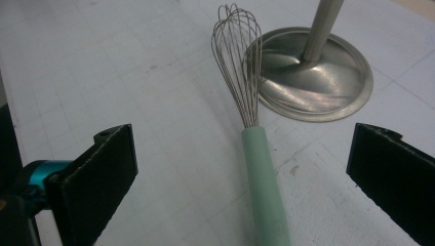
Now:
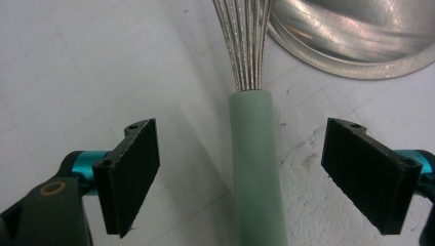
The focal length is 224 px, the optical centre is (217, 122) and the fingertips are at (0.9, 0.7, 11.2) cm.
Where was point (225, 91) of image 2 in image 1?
[237, 133]
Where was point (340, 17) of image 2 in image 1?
[301, 91]
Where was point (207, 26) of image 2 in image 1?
[224, 99]
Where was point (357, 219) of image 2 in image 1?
[331, 205]
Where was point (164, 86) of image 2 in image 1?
[201, 133]
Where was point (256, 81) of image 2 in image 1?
[256, 122]
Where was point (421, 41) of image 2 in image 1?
[347, 99]
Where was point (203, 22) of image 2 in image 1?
[222, 97]
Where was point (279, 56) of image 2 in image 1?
[267, 113]
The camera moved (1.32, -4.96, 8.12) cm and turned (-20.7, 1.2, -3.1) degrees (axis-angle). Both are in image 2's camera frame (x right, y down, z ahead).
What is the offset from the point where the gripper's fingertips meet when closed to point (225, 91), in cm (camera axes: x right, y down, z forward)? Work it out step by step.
Match in image 1: (237, 133)
Lens distortion: small
Corrected for the turn = (237, 133) rotated by (20.7, -1.2, 3.1) degrees = (235, 51)
Disparity in y = 51 − 91 = -40 px
Pixels from centre = 51 − 122 = -71 px
Depth = (focal length × move down − pixels from centre × move ahead) ÷ disparity = (224 × (-4.96) − (-71) × 8.12) ÷ (-40) = (-1111.04 − (-576.52)) ÷ (-40) = -534.52 ÷ (-40) = 13.4 cm
Right of the camera = (x − centre x) × depth ÷ focal length = (225 − 217) × 13.4 ÷ 224 = 0.5 cm
Down from the camera = (y − centre y) × depth ÷ focal length = (91 − 122) × 13.4 ÷ 224 = -1.9 cm
Offset = (right, down, depth) − fingertips = (0.5, -1.9, 13.4) − (0.9, 0.7, 11.2) = (-0.4, -2.6, 2.2) cm
Is that point where the fingertips would close? no
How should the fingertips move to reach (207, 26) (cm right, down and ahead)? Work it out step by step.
Match in image 1: (224, 99)
Lens distortion: small
Corrected for the turn = (224, 99) rotated by (20.7, -1.2, 3.1) degrees = (224, 10)
Disparity in x = 224 − 207 = 17 px
Pixels from centre = 224 − 217 = 7 px
Depth = (focal length × move right − pixels from centre × move ahead) ÷ disparity = (224 × 1.32 − 7 × 8.12) ÷ 17 = (295.68 − 56.84) ÷ 17 = 238.84 ÷ 17 = 14.0 cm
Right of the camera = (x − centre x) × depth ÷ focal length = (207 − 217) × 14.0 ÷ 224 = -0.6 cm
Down from the camera = (y − centre y) × depth ÷ focal length = (26 − 122) × 14.0 ÷ 224 = -6.0 cm
Offset = (right, down, depth) − fingertips = (-0.6, -6.0, 14.0) − (0.9, 0.7, 11.2) = (-1.5, -6.7, 2.8) cm
Is that point where the fingertips would close? no
